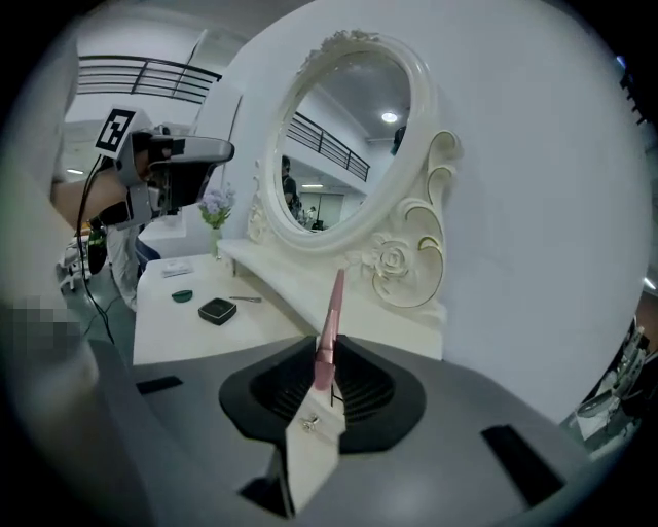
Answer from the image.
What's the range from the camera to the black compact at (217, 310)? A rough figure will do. Roughly 0.28m
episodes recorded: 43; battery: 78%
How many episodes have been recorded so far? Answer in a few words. 43 episodes
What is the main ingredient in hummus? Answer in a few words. Chickpeas
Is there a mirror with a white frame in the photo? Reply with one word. Yes
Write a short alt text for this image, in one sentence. Wide-angle view from a gripper facing a white dressing table with a decorative mirror.
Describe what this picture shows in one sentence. A gripper holds a pink, slender object in front of a white vanity table with an ornate oval mirror, a vase of purple flowers and a few small items on top.
